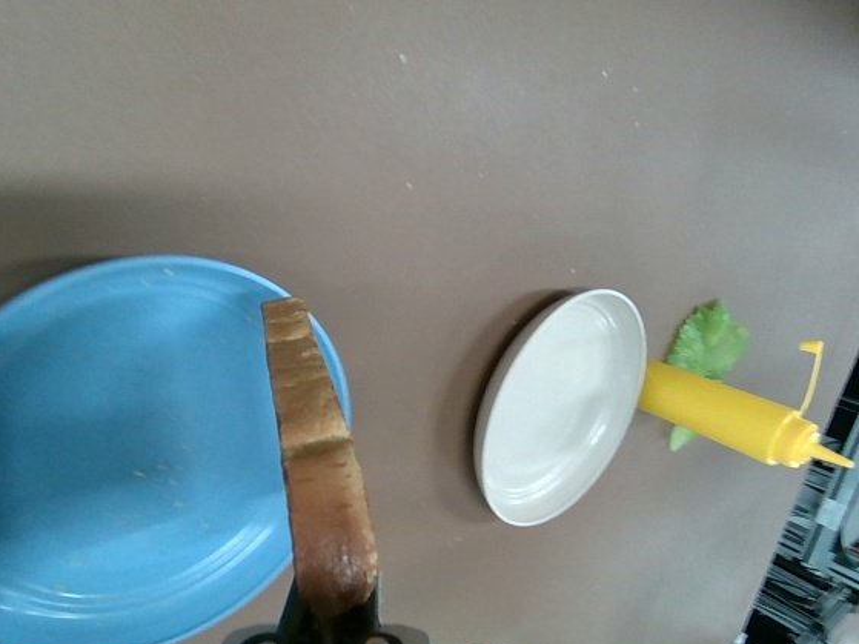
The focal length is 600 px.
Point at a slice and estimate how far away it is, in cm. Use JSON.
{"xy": [334, 554], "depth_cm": 12.2}
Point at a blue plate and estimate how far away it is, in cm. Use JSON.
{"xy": [85, 507], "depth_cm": 27.3}
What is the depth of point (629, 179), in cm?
45.6
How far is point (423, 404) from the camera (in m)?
0.40
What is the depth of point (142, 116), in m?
0.24
